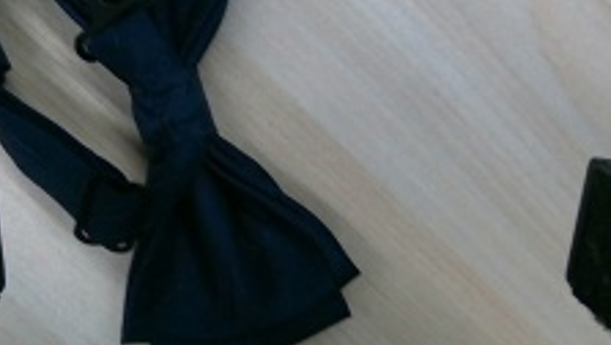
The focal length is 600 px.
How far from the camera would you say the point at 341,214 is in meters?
0.155

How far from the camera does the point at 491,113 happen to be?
0.162 meters

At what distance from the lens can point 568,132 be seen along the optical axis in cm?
16.7

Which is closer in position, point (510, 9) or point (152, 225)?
point (152, 225)

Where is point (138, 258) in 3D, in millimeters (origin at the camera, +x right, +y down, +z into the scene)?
(-38, 20, 134)

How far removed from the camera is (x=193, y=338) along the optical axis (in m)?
0.143

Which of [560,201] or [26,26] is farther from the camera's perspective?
[560,201]

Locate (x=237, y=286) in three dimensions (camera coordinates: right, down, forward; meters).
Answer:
(-0.016, 0.026, 0.140)

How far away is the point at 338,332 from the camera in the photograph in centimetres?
15.8

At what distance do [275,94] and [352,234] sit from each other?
41 millimetres

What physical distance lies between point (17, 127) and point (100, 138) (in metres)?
0.022

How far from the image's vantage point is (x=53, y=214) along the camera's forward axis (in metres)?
0.140

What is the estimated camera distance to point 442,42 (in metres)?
0.157

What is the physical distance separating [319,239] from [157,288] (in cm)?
4.0

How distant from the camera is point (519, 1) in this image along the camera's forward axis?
161 mm

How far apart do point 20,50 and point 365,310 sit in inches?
4.27
